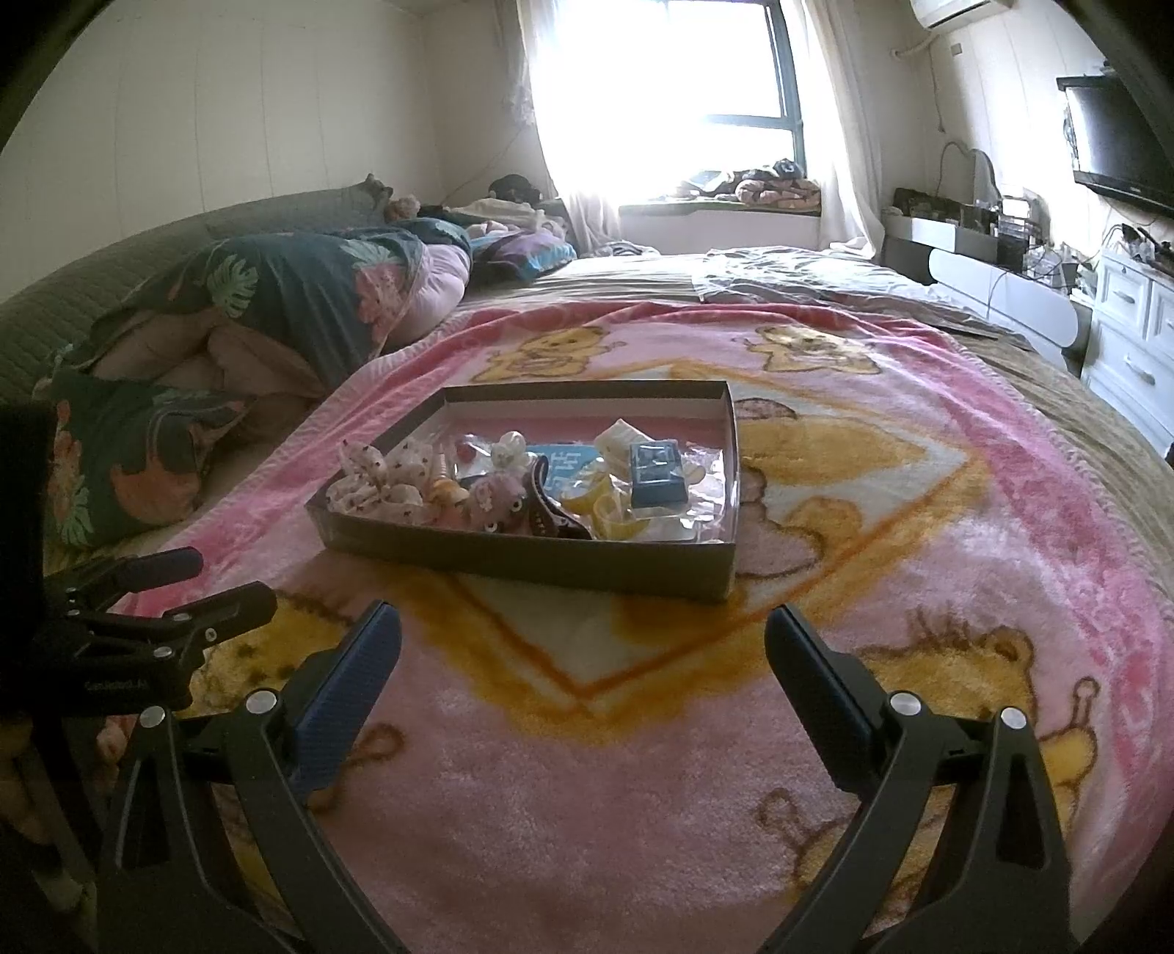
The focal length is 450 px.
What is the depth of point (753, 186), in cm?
222.3
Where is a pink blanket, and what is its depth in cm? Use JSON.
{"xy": [916, 514], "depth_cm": 25.9}
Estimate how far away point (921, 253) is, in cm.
168.1
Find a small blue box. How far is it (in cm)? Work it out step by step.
Position in the image: (657, 473)
Endpoints: (630, 475), (683, 475)
Size in the image = 683 - 630 = 53 px
Real size ≈ 2.9 cm
Distance = focal length × real size / size in the image = 450 × 2.9 / 53 = 24.6 cm
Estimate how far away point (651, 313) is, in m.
0.74
